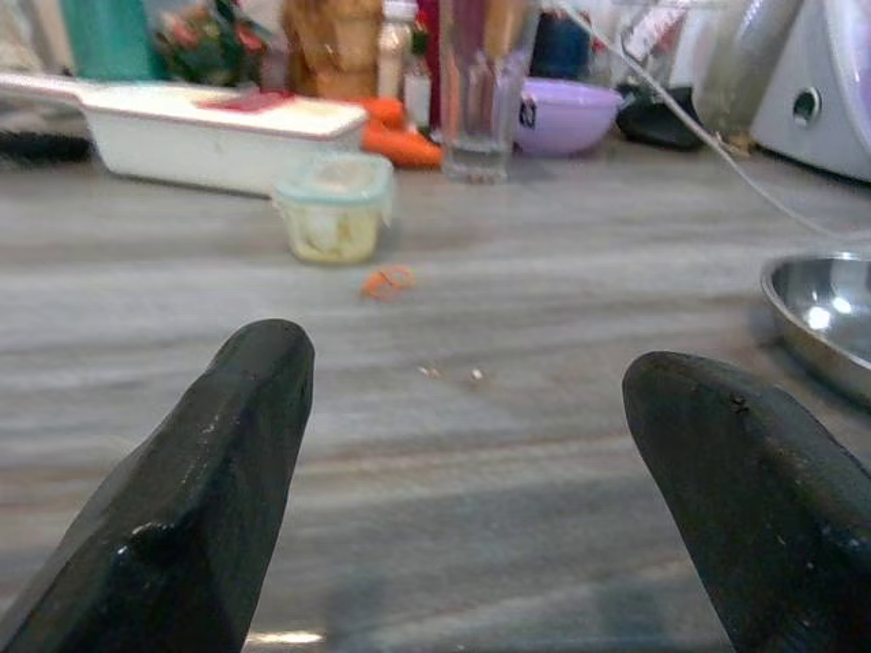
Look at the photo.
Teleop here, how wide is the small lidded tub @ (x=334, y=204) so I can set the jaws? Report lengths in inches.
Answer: 2.7 in.
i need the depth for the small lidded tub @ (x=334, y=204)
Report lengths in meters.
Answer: 0.306 m.
